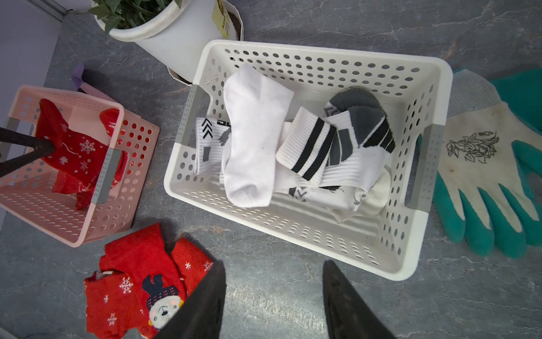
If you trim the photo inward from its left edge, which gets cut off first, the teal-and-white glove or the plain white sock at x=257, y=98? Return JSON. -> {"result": "the plain white sock"}
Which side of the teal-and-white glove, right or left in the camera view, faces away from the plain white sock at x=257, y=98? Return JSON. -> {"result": "right"}
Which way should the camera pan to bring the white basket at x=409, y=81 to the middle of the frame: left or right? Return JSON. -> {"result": "right"}
